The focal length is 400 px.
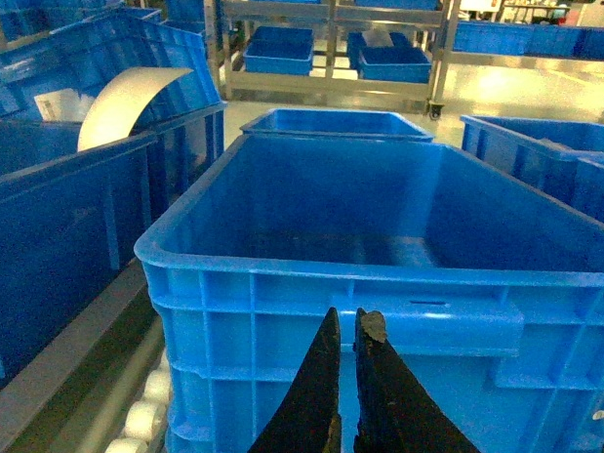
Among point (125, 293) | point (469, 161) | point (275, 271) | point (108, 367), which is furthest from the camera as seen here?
point (469, 161)

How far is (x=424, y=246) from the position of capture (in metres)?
0.614

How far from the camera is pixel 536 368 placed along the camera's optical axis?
0.230 metres

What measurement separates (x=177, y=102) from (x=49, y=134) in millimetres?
214

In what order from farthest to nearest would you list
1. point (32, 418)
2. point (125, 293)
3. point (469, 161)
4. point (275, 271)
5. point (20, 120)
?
point (20, 120), point (469, 161), point (125, 293), point (32, 418), point (275, 271)

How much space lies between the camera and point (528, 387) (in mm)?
230

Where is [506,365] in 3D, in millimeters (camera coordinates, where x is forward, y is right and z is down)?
(229, 123, 83)

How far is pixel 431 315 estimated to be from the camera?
199 mm

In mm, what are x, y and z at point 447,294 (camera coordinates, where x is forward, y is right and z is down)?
(207, 78, 36)

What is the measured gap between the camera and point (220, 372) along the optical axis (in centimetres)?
23.2

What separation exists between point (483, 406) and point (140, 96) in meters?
0.537

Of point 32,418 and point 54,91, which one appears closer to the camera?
point 32,418

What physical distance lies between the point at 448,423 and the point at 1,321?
37.6 centimetres

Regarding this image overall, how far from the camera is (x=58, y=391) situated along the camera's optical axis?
0.308 m

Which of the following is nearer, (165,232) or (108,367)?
(165,232)

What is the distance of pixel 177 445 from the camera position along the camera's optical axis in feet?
0.855

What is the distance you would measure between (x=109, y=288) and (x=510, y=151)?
70.3cm

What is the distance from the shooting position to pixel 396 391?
70 mm

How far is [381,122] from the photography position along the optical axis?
98.8 centimetres

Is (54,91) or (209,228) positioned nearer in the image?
(209,228)

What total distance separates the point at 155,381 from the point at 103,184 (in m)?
0.240

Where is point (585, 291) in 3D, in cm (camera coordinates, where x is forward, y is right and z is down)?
(20.5, 15.3, 3.5)

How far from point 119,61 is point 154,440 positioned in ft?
1.796
